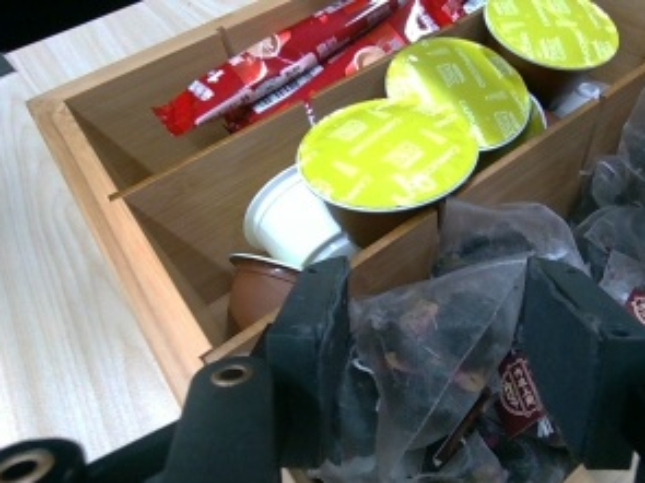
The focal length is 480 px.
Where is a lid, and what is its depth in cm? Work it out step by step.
Pixel: (444, 73)
Opposite edges: (401, 52), (525, 121)
Apparent size = √((525 - 401)² + (121 - 52)²) = 142 px
Real size ≈ 5.2 cm
Depth = focal length · real size / apparent size = 480 · 5.2 / 142 = 17.6 cm
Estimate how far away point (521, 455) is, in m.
0.119
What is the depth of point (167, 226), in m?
0.159
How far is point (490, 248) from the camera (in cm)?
13.7
